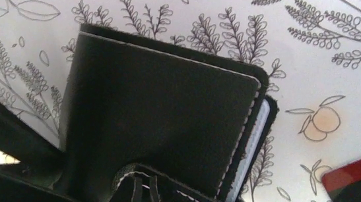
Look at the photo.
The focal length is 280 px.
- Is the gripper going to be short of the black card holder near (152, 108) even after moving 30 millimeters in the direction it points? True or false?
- false
